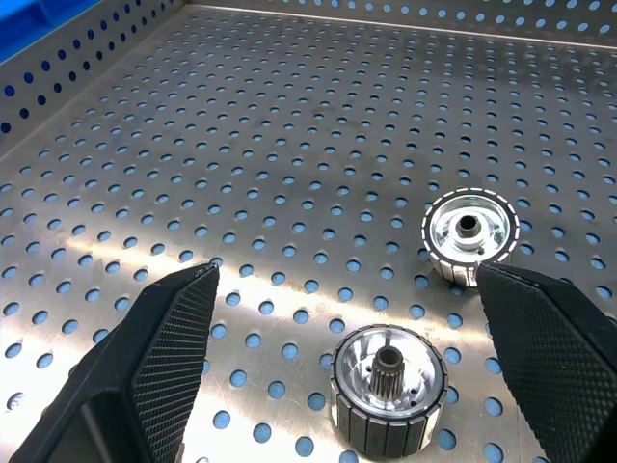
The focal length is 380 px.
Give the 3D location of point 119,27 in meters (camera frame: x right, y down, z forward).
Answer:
(-0.151, -0.168, 0.310)

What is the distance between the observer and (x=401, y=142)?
9.64 inches

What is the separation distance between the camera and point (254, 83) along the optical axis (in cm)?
29.1

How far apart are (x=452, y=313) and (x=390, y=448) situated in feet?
0.228

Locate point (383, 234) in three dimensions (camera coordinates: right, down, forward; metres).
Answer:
(0.041, 0.002, 0.198)

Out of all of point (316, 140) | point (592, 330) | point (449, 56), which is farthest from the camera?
point (449, 56)

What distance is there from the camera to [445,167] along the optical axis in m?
0.230

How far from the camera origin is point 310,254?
0.191 meters

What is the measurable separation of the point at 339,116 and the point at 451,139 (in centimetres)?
7.6

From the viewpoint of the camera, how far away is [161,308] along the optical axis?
2.80 inches

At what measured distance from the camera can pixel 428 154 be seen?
23.7cm

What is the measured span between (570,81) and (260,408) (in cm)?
31.9

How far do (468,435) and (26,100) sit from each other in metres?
0.312

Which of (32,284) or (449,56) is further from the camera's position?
(449,56)

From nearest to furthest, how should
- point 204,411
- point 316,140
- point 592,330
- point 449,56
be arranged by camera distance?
point 592,330 < point 204,411 < point 316,140 < point 449,56

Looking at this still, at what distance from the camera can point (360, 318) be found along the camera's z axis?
0.554ft

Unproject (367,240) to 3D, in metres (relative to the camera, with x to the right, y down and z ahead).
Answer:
(0.033, 0.004, 0.196)

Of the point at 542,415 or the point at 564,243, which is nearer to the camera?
the point at 542,415

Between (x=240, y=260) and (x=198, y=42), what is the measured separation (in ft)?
0.789

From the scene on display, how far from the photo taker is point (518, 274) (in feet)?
0.285

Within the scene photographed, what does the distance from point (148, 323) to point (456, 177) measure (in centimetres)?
20.2

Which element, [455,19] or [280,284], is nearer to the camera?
[280,284]

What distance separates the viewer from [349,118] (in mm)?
261
